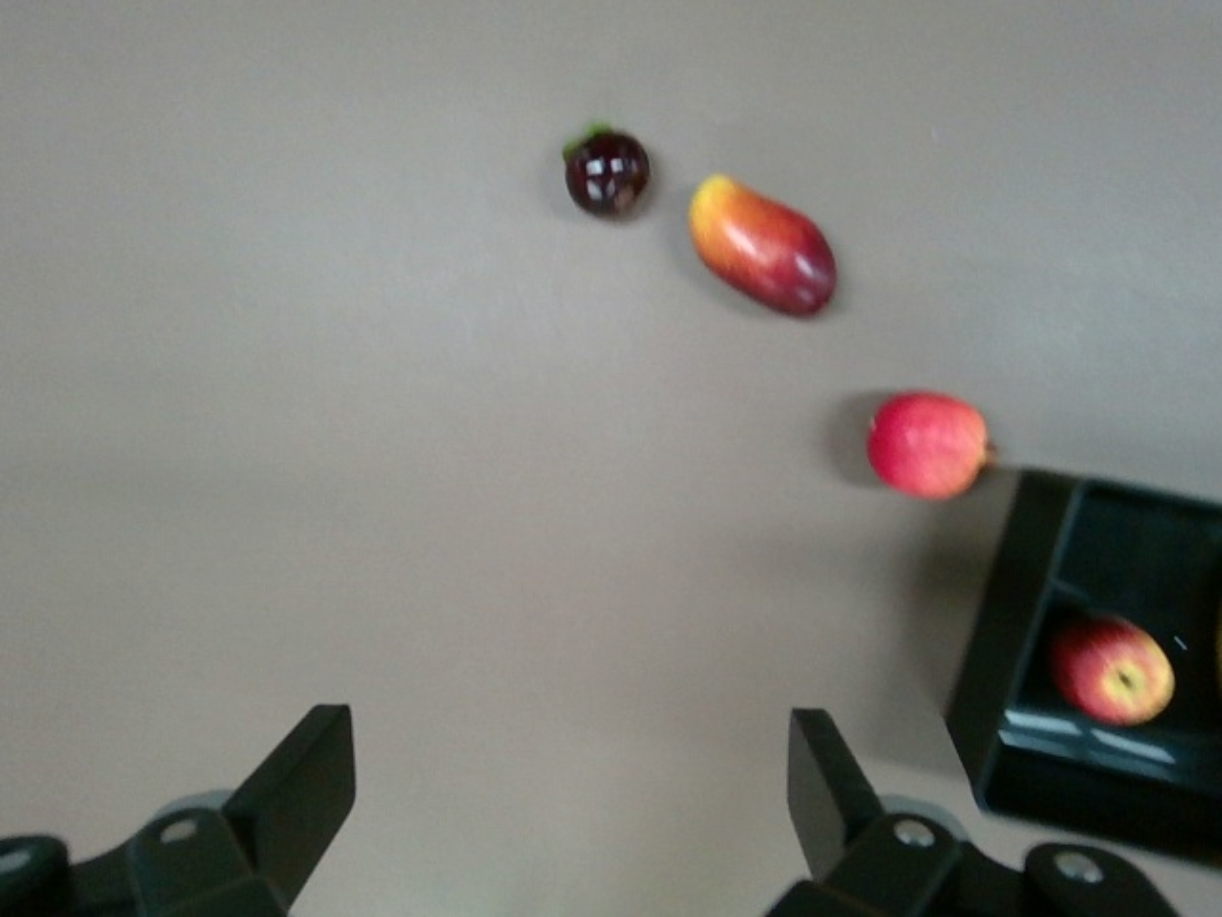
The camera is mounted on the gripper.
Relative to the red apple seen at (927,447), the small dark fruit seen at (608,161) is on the left in the image.
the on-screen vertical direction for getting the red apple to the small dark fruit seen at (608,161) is up
